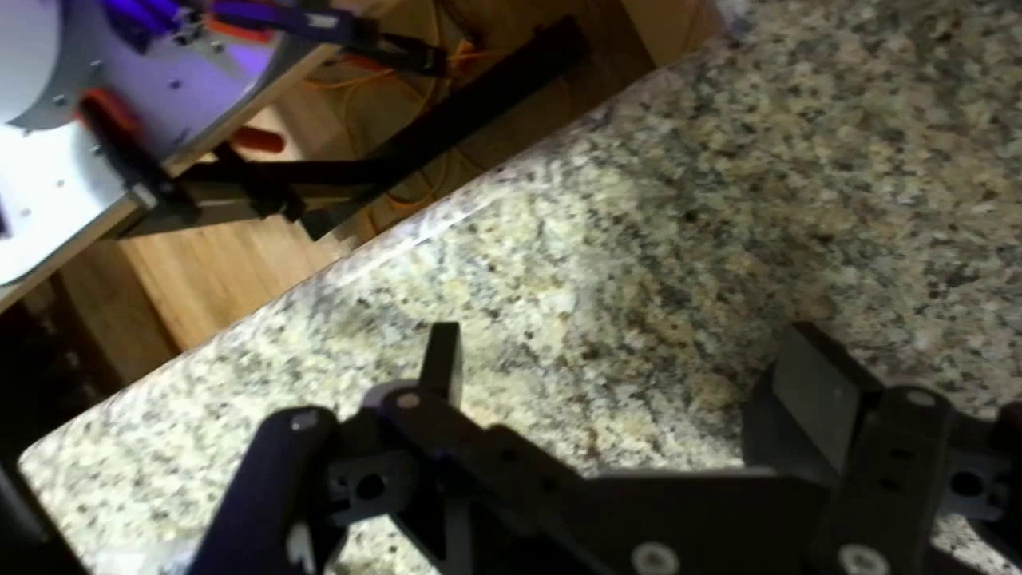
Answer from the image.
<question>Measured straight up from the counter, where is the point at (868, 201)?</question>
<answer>It's 0.0 centimetres up.</answer>
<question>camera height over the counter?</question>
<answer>It's 31.9 centimetres up.</answer>
